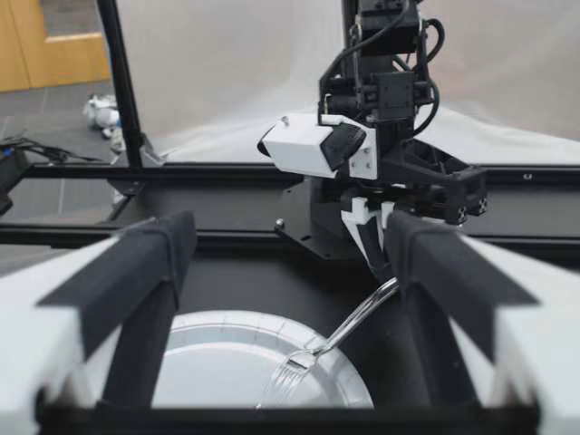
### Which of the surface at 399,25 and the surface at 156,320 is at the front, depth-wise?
surface at 156,320

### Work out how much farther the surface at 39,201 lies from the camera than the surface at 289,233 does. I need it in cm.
153.8

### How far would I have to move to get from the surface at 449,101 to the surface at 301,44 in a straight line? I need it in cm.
25.6

